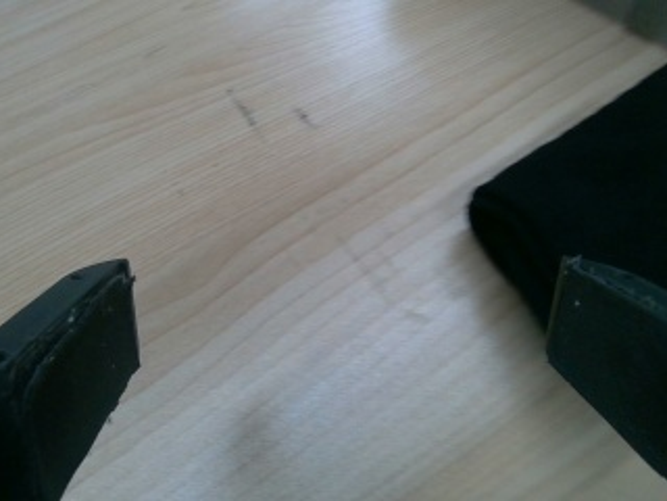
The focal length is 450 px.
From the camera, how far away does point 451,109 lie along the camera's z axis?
0.201m

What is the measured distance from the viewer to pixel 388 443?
0.135 metres

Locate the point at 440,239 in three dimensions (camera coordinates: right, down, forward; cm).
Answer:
(3.8, -0.4, 16.9)

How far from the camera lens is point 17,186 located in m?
0.196

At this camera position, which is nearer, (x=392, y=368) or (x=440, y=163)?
(x=392, y=368)

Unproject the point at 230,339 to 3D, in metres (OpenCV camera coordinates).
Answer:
(-0.036, 0.031, 0.154)

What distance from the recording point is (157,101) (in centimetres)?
21.8

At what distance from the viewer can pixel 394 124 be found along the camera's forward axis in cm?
19.8

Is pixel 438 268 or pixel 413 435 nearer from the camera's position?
pixel 413 435

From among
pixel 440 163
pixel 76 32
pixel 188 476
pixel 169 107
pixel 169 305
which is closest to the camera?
pixel 188 476

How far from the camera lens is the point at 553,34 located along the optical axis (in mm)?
221

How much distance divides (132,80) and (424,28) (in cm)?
15.2

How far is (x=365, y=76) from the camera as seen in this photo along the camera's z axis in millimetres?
215

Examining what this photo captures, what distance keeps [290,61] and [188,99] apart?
0.178ft

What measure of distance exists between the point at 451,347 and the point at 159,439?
97 millimetres

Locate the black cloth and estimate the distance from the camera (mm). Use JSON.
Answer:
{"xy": [632, 220], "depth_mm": 135}

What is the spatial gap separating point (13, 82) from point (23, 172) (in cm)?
7.4

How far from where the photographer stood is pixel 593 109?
195mm
